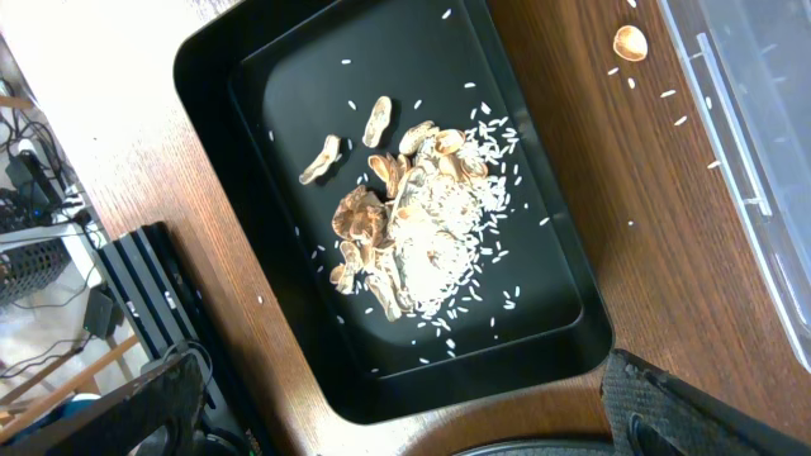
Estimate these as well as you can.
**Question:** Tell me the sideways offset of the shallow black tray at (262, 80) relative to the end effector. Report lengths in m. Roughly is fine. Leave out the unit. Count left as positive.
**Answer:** 0.10

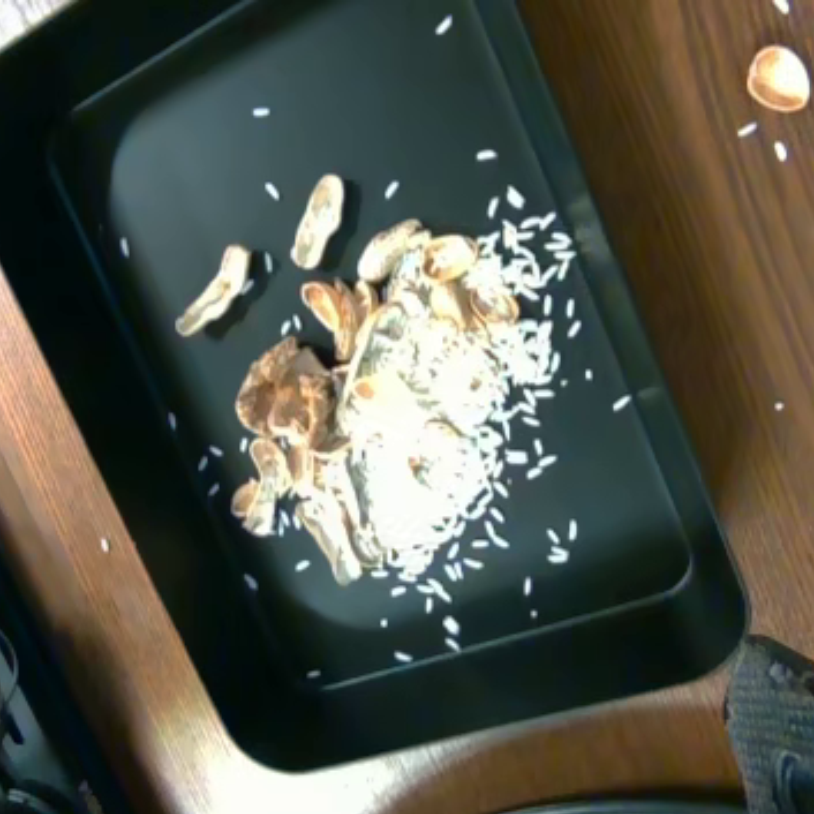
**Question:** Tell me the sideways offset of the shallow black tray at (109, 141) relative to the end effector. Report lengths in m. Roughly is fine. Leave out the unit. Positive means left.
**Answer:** 0.10

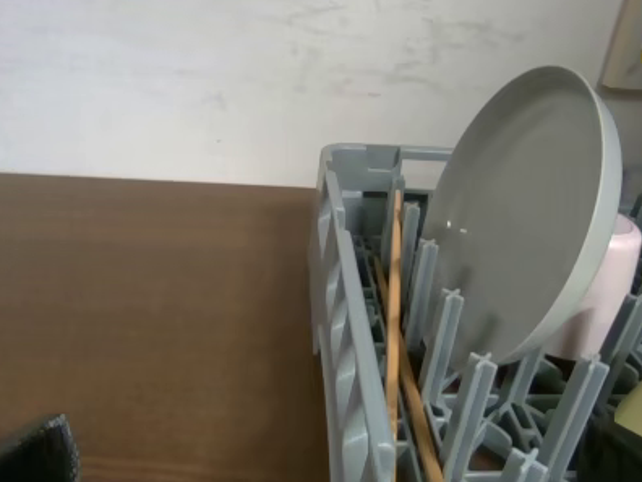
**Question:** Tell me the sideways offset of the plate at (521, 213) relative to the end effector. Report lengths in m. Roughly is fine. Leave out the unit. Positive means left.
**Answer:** -0.12

